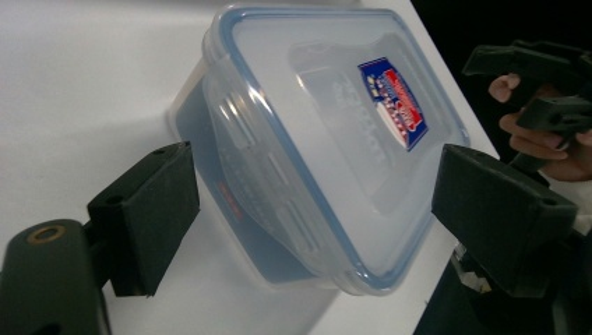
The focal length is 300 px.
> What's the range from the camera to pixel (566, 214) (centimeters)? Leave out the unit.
6.6
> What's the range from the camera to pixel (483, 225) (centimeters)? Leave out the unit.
8.2
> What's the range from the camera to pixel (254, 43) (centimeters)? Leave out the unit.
11.5
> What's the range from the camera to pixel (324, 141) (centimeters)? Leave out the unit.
12.1
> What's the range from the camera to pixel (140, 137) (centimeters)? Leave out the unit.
14.0
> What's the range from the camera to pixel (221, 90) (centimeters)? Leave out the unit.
11.2
